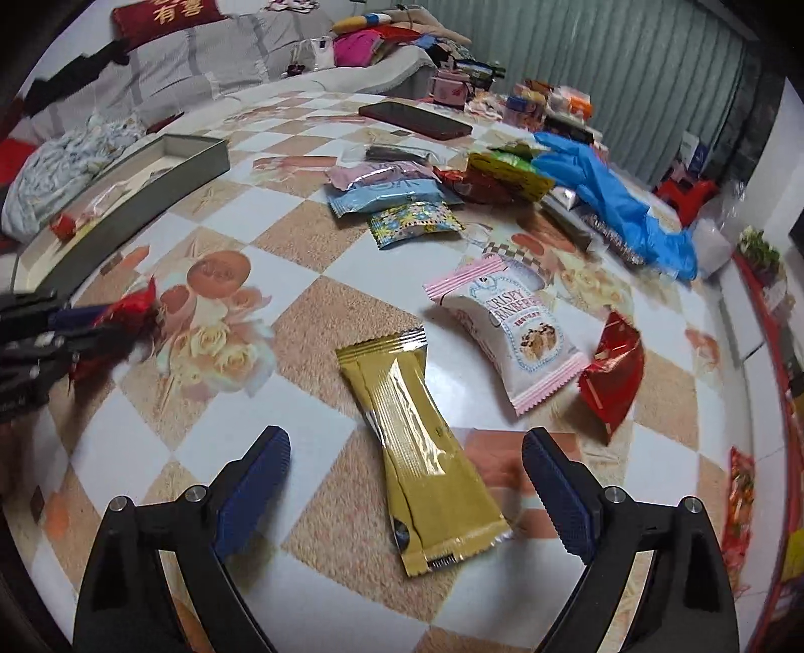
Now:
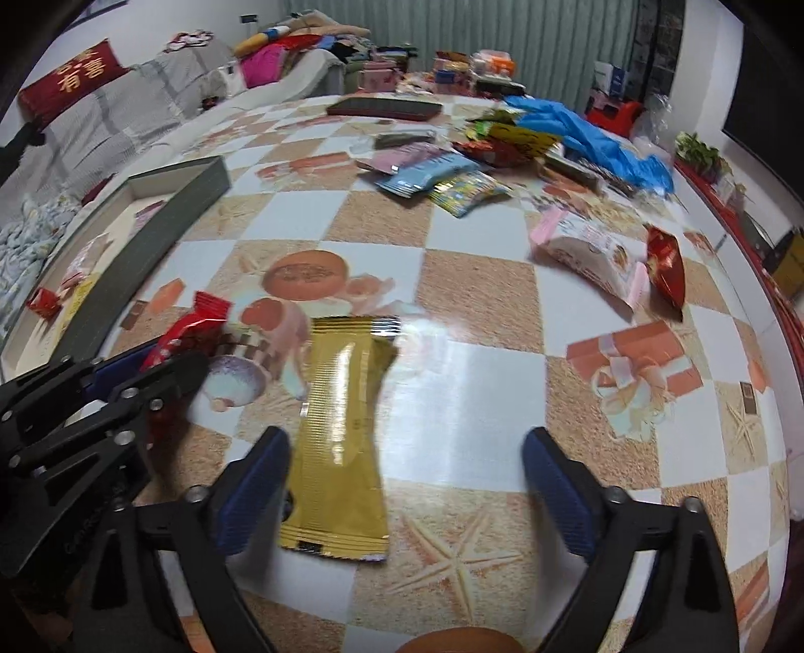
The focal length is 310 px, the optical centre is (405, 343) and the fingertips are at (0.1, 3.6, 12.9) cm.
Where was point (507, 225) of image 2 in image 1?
[426, 268]
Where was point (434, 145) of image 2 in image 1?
[415, 167]
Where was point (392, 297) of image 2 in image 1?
[259, 314]
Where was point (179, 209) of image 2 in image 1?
[172, 182]
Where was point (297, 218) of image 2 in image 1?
[249, 216]
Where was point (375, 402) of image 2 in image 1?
[194, 397]
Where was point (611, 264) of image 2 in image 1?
[509, 346]
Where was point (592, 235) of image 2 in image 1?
[509, 304]
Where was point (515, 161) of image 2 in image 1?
[498, 200]
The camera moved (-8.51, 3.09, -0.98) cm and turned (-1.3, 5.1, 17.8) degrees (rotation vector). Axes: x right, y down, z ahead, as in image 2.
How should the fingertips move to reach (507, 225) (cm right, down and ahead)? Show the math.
Match in image 1: (426, 268)
Lens distortion: too large to triangulate
Depth by eye ~ 18.9 cm
Right of the camera ~ 6.8 cm
Down from the camera ~ -7.9 cm
Offset = (right, down, depth) - fingertips = (6.8, -7.9, 18.9) - (0.1, 3.6, 12.9) = (6.7, -11.5, 6.0) cm
Between the fingers? no
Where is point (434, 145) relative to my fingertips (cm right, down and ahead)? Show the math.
Match in image 1: (415, 167)
Lens distortion: too large to triangulate
Depth by eye ~ 23.7 cm
Right of the camera ~ 2.6 cm
Down from the camera ~ -17.8 cm
Offset = (right, down, depth) - fingertips = (2.6, -17.8, 23.7) - (0.1, 3.6, 12.9) = (2.5, -21.4, 10.8) cm
Between the fingers? no
